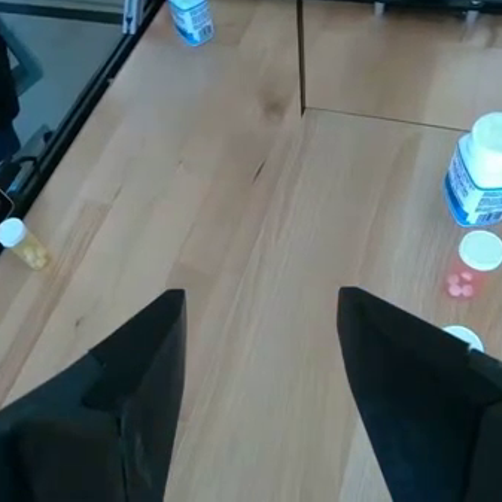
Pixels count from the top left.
Which way must you shift to be aligned with the white blue-labelled bottle at [484, 180]: left or right? -> Right.
What's the lateral misalignment of the small pink bottle at [481, 253] relative to the jaws, in m? -> Right by 0.158 metres.
What's the forward offset of the white blue-labelled bottle at [484, 180] from the fingertips along the tool axis, in m? -> 0.233 metres.
Find the distance between the small pink bottle at [481, 253] and the camera. (in m) -> 0.310 metres.
